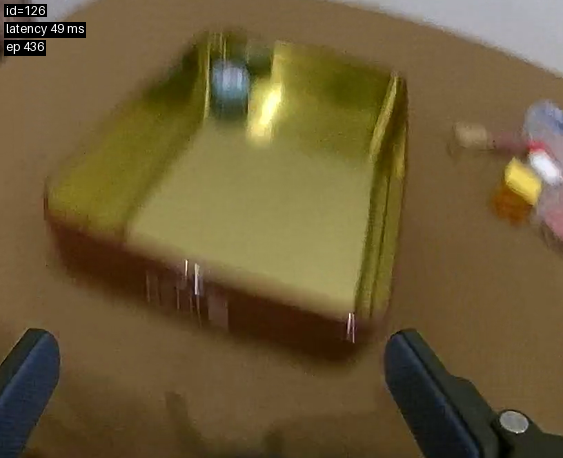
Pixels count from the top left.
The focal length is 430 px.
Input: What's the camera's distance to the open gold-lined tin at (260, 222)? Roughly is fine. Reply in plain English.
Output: The open gold-lined tin at (260, 222) sits about 248 millimetres away.
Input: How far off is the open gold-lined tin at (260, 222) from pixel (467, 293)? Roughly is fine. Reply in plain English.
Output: 131 millimetres
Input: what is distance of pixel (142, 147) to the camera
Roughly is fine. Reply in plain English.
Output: 255 millimetres from the camera.
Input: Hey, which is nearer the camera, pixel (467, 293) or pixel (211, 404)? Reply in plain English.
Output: That would be pixel (211, 404).
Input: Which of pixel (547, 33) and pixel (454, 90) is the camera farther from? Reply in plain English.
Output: Pixel (547, 33).
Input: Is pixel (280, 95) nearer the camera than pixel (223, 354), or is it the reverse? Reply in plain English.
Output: Pixel (223, 354) is nearer.
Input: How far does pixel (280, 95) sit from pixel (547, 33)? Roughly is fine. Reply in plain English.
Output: Somewhere around 498 millimetres.
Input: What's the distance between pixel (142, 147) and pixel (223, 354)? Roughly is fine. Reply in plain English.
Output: I'd say 142 millimetres.
